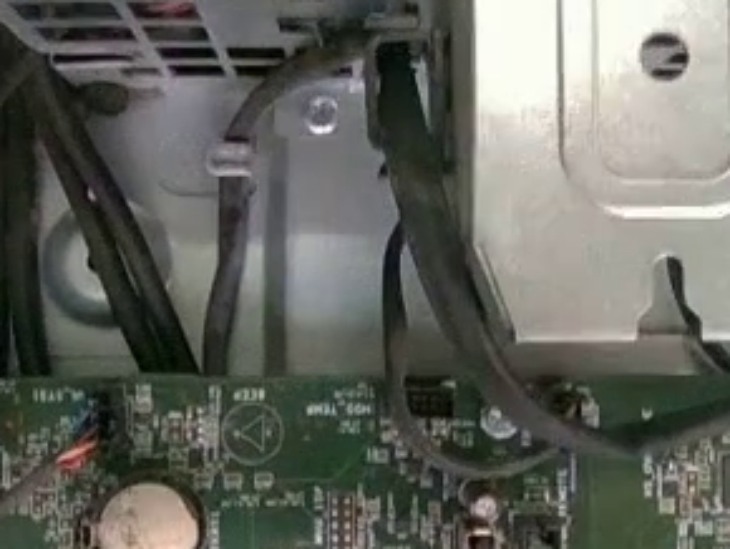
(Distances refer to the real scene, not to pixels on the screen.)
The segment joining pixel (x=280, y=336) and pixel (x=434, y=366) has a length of 3 centimeters.
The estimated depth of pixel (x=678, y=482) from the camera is 21 centimeters.
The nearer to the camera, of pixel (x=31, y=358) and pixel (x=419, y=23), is pixel (x=419, y=23).
